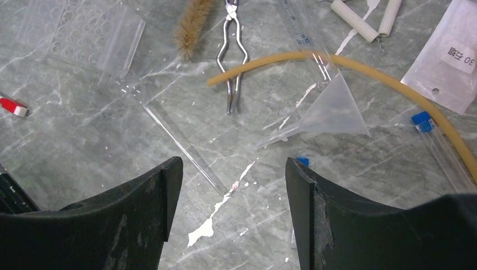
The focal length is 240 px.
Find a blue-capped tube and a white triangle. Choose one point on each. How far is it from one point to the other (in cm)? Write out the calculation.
Blue-capped tube: pixel (422, 120), depth ~ 21.5 cm
White triangle: pixel (360, 19), depth ~ 23.4 cm
Difference across the image ~ 10.9 cm
Depth difference = 23.4 - 21.5 = 1.9 cm
Straight-line distance = sqrt(difference across the image**2 + depth difference**2) = sqrt(10.9**2 + 1.9**2) = 11.1 cm
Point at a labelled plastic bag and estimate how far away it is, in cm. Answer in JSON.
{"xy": [450, 62], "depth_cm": 21.8}
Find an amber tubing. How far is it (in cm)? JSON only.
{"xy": [360, 64], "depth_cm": 23.3}
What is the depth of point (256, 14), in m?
0.265
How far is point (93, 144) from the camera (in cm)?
29.5
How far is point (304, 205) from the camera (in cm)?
10.4
